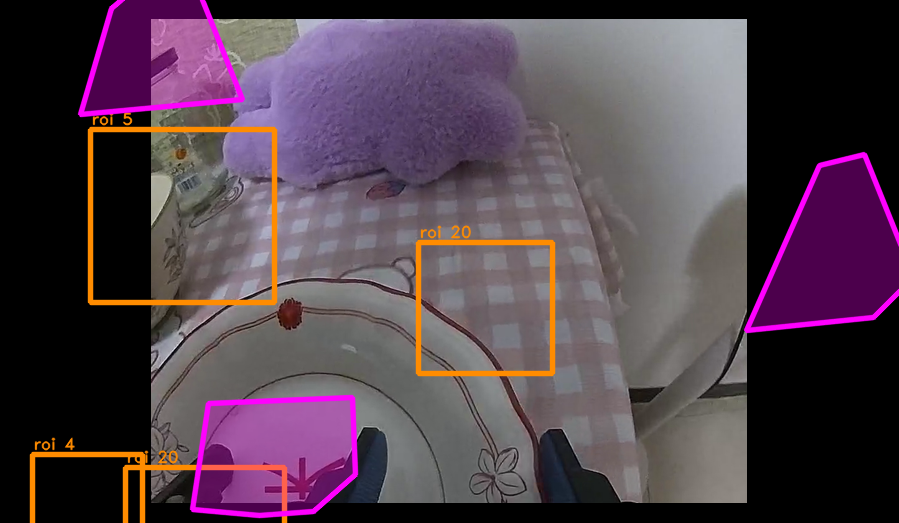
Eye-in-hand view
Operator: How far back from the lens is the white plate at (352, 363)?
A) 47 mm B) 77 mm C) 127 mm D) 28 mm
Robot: C
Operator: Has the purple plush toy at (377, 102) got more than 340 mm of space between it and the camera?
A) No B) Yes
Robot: A
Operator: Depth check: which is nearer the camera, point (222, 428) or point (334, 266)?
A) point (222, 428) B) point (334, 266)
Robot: A
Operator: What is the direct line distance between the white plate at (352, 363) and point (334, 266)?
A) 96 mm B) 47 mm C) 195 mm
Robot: A
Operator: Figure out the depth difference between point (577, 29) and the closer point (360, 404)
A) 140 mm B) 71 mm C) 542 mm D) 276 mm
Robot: A
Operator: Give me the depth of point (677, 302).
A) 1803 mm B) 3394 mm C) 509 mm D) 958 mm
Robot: C
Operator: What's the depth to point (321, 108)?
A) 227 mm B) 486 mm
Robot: A
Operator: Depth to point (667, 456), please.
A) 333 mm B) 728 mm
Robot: B
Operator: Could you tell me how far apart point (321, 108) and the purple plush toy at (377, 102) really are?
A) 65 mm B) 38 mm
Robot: B
